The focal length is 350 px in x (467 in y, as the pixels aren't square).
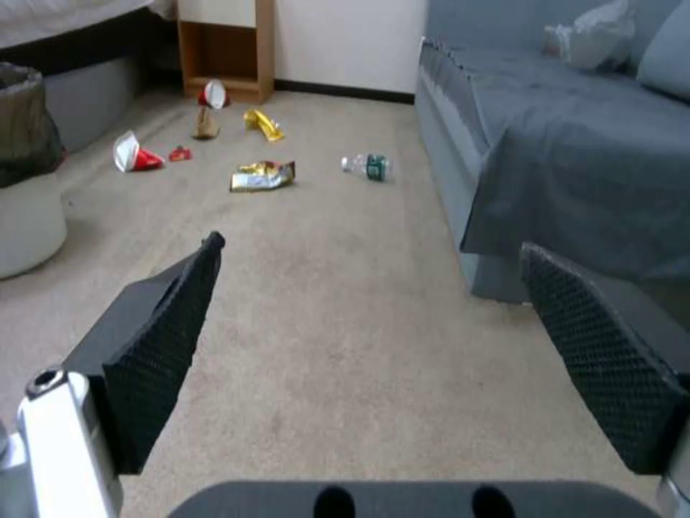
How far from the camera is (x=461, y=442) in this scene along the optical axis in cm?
47.9

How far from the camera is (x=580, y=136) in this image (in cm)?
56.0

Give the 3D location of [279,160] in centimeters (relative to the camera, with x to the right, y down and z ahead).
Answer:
(-22.8, -25.3, 121.0)

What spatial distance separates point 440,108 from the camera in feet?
3.358

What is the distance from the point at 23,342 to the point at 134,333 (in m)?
0.685

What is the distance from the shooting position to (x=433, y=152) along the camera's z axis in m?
1.200

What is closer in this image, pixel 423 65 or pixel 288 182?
pixel 288 182

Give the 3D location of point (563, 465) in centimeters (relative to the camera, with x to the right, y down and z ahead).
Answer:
(29.1, 20.9, 46.1)

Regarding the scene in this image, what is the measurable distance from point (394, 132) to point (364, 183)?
51.5 cm

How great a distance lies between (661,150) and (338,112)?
4.412 feet

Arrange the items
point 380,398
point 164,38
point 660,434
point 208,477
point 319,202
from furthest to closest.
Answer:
point 164,38 > point 319,202 > point 380,398 > point 208,477 > point 660,434

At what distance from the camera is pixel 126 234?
2.668 ft

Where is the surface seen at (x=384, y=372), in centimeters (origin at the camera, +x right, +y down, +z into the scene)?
(6.2, 13.9, 56.4)

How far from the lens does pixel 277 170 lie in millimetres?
1038

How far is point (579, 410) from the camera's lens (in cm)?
52.6

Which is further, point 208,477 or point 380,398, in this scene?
point 380,398

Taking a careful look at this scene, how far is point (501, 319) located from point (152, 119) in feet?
4.658

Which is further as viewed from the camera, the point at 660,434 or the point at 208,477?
the point at 208,477

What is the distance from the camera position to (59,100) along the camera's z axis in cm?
105.6

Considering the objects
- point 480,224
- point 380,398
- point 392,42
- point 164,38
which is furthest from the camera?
point 392,42

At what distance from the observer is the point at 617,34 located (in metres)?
0.998

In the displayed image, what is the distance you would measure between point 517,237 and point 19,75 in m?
0.994

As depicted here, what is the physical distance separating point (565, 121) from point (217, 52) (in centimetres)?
175.0
